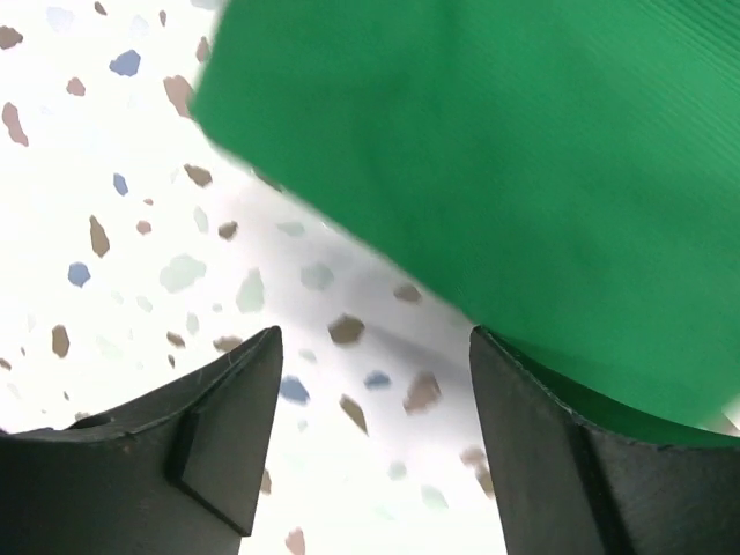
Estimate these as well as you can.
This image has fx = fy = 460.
to reach the green cloth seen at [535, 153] do the jaws go right? (Y/N)
Answer: Y.
How far forward until the jaws are level with the green cloth?
Answer: About 1.4 inches.
